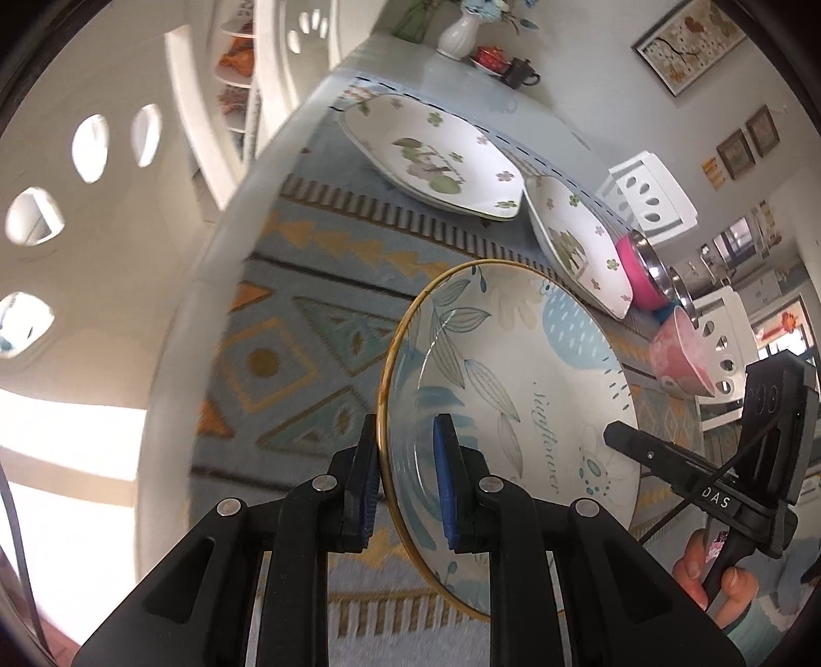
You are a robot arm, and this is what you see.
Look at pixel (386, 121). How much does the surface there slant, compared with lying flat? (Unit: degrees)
about 35 deg
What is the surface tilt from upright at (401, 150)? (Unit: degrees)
about 90 deg
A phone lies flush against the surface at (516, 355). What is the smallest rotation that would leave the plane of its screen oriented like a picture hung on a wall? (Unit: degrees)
about 83 deg
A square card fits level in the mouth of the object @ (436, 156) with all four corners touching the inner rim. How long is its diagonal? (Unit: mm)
about 180 millimeters
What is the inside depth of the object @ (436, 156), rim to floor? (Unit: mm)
about 28 millimeters
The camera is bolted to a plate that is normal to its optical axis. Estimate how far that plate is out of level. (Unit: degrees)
about 34 deg
